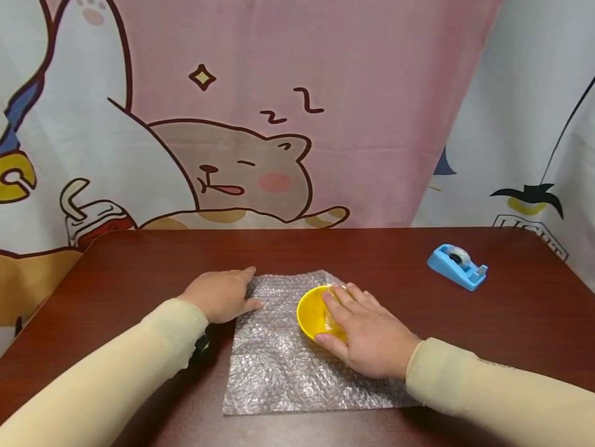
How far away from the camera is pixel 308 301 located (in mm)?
496

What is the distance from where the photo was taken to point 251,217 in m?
0.697

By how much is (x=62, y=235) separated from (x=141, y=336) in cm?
36.4

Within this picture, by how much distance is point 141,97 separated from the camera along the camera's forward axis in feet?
1.617

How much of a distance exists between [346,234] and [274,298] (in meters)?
0.269

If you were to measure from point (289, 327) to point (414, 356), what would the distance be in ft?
0.706

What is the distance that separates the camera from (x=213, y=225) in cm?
71.6

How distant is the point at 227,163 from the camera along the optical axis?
588mm

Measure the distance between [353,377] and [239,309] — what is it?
7.88 inches

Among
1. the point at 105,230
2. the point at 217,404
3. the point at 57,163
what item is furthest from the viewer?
the point at 105,230

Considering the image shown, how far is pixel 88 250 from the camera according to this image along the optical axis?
2.153 feet

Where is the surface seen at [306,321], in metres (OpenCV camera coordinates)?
(0.014, 0.166, 0.471)

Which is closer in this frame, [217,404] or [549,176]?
[217,404]

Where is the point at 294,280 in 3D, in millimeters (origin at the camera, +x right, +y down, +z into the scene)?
(-5, 120, 590)

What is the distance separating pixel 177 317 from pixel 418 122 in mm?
486

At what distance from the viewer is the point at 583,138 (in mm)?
524

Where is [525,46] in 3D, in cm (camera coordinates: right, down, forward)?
(35.8, -30.9, 46.9)

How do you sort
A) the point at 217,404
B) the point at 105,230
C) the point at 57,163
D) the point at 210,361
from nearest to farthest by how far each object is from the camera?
the point at 217,404 < the point at 210,361 < the point at 57,163 < the point at 105,230

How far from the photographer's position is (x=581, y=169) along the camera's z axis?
1.767 ft

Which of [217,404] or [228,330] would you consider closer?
[217,404]

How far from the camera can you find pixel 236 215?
0.695 m

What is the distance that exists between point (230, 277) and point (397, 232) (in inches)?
16.66
